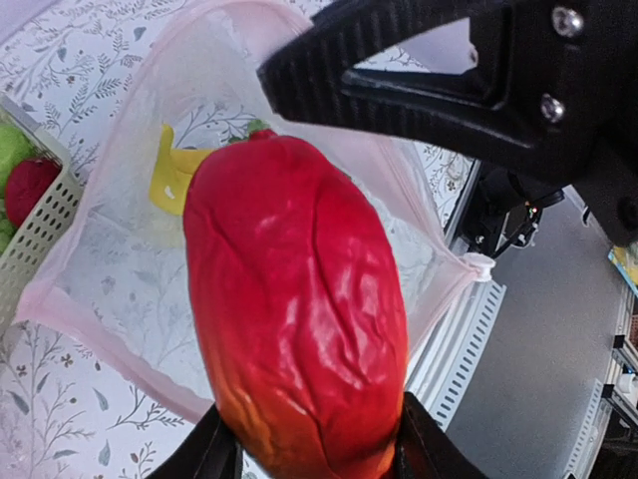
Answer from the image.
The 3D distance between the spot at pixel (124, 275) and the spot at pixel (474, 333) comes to 41.8 cm.
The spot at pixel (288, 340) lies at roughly 6.2 cm from the camera.
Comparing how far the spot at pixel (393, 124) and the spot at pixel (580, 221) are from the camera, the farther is the spot at pixel (580, 221).
